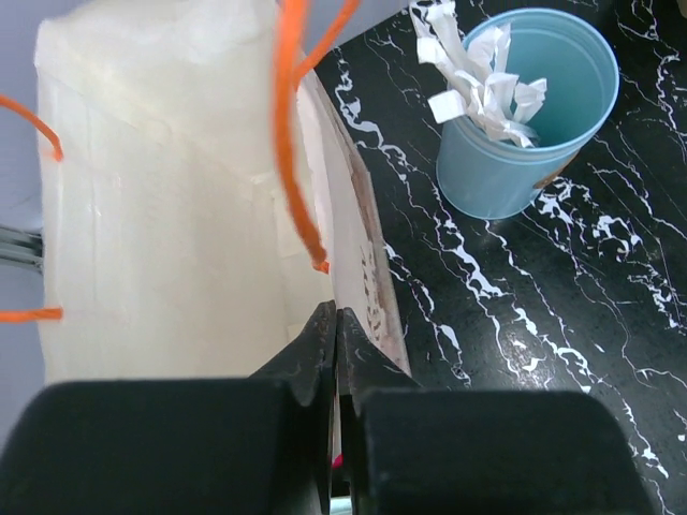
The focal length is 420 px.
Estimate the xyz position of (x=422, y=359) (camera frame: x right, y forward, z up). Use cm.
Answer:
(7.4, 40.1, -9.4)

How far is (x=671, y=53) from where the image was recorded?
1.362 feet

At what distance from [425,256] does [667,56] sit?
0.315 m

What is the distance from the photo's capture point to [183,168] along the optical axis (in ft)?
0.930

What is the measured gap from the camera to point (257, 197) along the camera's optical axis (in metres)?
0.366

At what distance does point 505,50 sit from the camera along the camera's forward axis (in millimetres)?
229

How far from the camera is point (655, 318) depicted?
37.6 cm

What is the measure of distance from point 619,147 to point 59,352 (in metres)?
0.480

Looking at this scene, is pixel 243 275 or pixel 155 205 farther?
pixel 243 275

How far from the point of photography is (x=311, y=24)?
417mm

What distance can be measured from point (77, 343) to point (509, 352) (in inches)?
13.56

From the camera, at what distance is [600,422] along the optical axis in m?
0.032

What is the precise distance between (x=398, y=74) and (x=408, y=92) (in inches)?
0.99

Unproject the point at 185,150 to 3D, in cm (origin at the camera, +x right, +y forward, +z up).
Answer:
(-11.1, 28.8, 7.7)

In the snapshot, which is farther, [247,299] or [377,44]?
[377,44]

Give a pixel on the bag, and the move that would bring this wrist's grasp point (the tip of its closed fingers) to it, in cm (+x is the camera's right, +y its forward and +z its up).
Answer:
(183,225), offset (-10.4, 12.5, 4.3)

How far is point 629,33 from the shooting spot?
1.395 feet

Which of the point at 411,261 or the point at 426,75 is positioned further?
the point at 426,75
